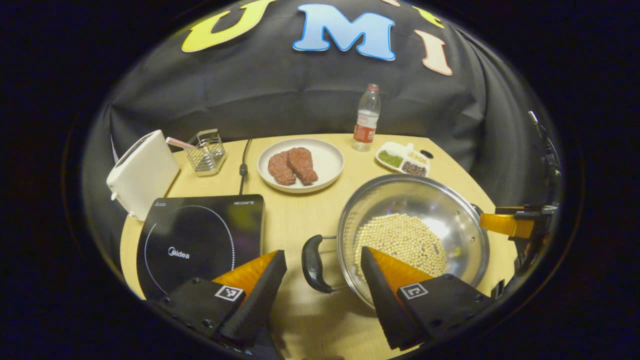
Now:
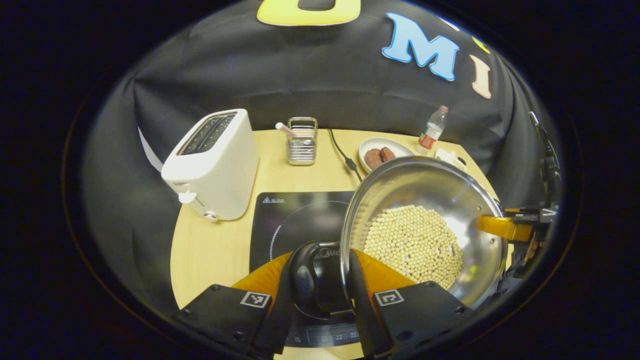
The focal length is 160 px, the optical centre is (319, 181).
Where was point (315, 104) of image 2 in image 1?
[231, 116]
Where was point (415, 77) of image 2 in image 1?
[340, 64]
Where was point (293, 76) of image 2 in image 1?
[207, 93]
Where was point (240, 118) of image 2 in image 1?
[151, 137]
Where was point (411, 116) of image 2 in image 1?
[347, 109]
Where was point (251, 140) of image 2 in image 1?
[166, 155]
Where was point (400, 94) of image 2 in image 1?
[321, 86]
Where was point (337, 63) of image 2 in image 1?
[243, 71]
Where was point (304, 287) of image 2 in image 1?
on the gripper
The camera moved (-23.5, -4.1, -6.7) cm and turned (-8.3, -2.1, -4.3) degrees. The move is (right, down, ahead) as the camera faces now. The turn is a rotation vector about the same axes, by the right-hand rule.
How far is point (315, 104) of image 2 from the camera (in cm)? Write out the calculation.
Same point in image 1: (231, 116)
Lens distortion: too large to triangulate
Depth ≈ 45.6 cm
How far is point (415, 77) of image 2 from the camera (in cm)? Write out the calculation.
Same point in image 1: (340, 64)
Lens distortion: too large to triangulate
Depth ≈ 35.9 cm
